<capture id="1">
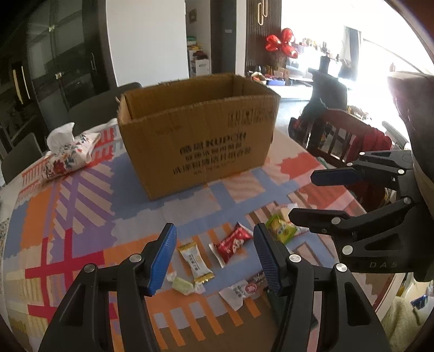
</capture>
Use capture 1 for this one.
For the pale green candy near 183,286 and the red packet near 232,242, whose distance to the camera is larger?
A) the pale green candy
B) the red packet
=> B
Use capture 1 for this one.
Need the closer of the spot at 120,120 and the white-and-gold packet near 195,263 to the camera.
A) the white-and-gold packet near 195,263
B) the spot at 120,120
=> B
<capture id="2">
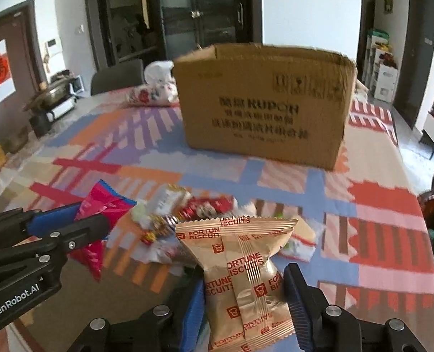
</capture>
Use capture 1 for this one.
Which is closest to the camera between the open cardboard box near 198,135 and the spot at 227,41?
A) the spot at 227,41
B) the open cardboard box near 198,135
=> B
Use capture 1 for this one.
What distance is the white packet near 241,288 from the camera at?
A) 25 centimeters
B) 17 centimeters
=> B
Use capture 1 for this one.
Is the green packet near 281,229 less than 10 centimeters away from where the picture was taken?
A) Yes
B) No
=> B
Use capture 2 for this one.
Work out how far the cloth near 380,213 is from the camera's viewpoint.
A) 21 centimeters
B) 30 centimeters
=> A
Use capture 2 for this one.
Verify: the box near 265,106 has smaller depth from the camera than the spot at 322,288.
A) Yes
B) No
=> B
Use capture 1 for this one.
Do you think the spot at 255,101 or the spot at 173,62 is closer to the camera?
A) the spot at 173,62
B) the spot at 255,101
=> B
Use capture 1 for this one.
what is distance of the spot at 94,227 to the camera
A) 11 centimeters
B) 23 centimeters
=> B
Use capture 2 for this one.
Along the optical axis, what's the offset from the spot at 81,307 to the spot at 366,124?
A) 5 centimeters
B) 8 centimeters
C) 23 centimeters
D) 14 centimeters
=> C
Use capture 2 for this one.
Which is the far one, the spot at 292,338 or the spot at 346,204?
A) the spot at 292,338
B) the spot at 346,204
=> B
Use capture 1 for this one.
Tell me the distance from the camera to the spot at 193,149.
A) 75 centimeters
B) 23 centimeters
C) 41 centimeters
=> B
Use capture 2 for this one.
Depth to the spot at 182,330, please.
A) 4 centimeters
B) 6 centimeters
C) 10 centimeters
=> B
